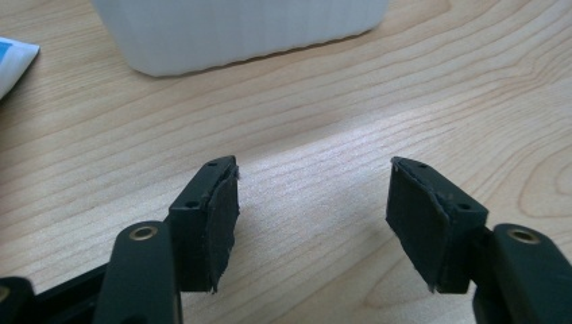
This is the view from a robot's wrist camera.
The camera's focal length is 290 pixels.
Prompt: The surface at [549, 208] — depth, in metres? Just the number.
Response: 0.119

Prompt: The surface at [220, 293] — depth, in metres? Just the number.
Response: 0.098

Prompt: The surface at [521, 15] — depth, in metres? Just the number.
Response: 0.184

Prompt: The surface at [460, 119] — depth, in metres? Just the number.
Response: 0.141

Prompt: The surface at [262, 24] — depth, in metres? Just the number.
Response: 0.132

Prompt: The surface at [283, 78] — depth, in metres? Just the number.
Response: 0.148

